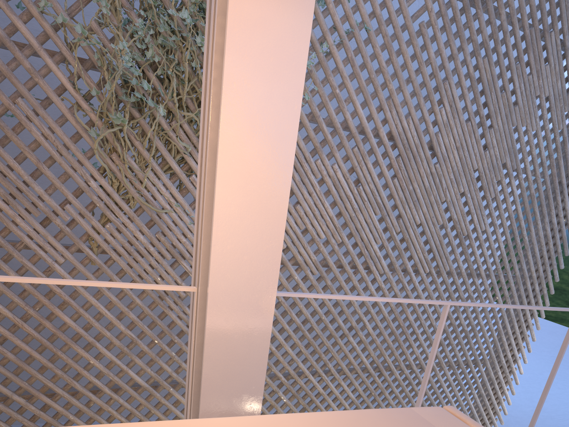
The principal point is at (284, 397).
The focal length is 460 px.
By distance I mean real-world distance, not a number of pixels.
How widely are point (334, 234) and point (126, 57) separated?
4.67 feet

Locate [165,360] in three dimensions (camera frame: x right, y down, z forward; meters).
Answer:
(-1.07, -0.34, 4.10)

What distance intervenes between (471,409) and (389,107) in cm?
271

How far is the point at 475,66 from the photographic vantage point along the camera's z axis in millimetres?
2836

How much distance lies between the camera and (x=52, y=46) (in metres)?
2.91

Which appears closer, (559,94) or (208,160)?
(208,160)

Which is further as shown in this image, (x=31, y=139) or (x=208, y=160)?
(x=31, y=139)

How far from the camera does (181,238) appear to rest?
238 centimetres

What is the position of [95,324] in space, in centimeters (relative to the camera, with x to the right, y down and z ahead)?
(-98, -38, 236)

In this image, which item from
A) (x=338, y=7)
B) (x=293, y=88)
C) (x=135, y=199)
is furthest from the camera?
(x=338, y=7)

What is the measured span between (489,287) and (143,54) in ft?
9.46

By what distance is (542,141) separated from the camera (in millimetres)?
3275

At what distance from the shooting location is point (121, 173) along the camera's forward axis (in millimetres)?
2132

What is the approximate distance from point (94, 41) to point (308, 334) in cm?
182

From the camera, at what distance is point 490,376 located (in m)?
4.22

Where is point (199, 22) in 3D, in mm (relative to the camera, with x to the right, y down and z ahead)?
(-373, -1638, 1999)

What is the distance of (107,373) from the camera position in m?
2.50

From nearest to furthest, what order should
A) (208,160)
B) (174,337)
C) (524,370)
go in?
(208,160)
(174,337)
(524,370)

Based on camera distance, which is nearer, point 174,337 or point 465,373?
point 174,337

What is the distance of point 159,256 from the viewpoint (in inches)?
93.3

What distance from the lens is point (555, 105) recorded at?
10.5 feet

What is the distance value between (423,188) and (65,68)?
2457 mm

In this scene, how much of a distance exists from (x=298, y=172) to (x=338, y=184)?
10.8 inches
